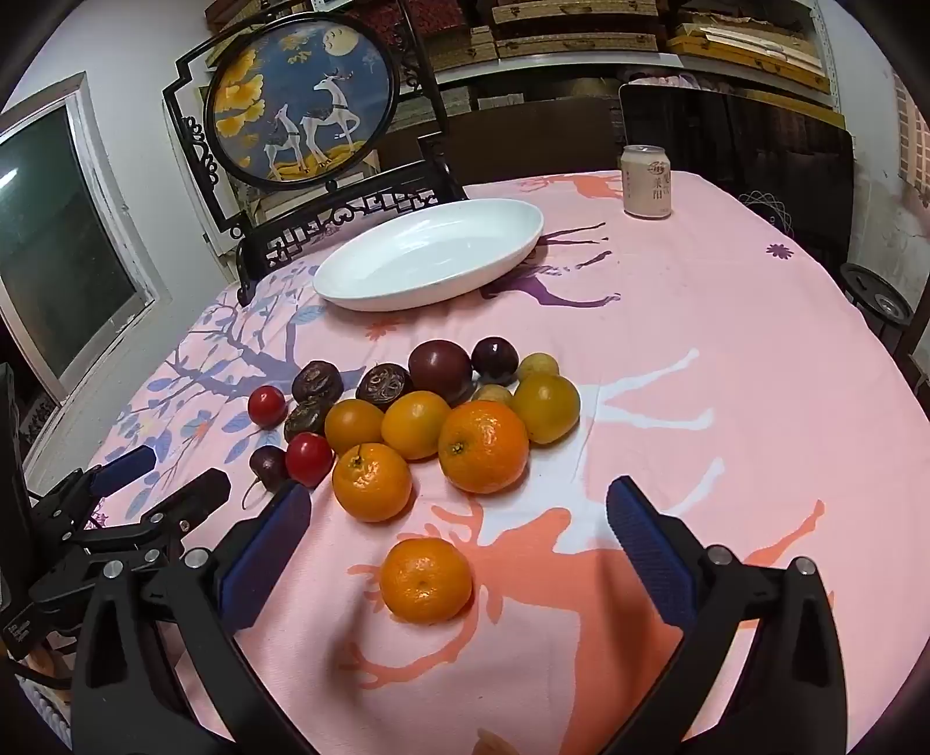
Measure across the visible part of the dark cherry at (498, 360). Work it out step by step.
True size ≈ 2.9 cm
Edges: (471, 358), (518, 362)
Apparent size = sqrt((518 - 471)^2 + (362 - 358)^2) = 47 px
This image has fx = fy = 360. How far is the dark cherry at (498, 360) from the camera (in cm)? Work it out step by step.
Distance = focal length * true size / apparent size = 360 * 2.9 / 47 = 22.2 cm
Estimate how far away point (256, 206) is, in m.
1.243
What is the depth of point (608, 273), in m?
0.288
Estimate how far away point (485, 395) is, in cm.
19.4
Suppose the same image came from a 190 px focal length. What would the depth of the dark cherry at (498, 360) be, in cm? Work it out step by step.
Distance = focal length * true size / apparent size = 190 * 2.9 / 47 = 11.7 cm
